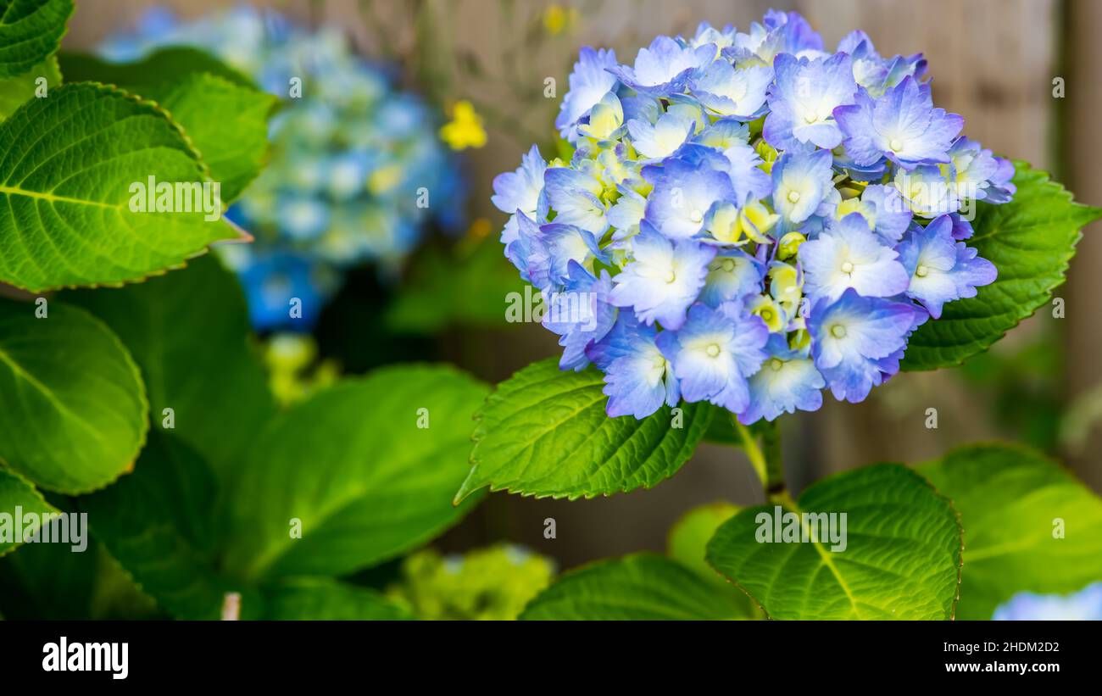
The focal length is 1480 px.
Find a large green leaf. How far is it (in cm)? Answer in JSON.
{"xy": [355, 474], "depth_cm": 47.9}
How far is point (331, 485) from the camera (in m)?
0.479
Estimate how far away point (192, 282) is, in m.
0.474
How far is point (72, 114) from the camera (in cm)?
36.2
